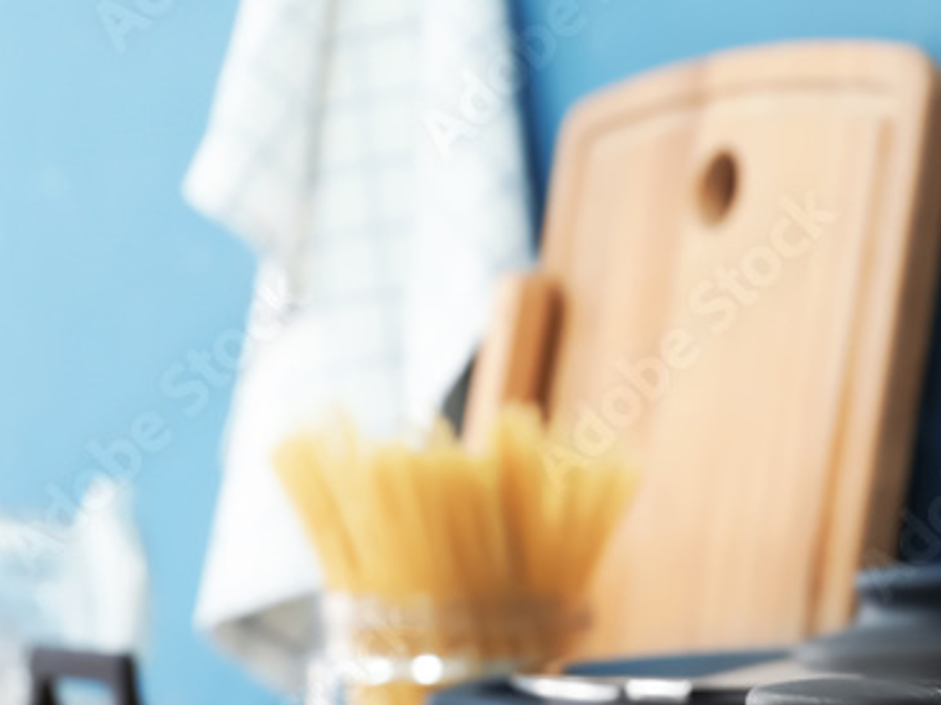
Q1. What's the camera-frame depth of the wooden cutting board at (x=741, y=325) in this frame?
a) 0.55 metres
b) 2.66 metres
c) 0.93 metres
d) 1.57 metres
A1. d)

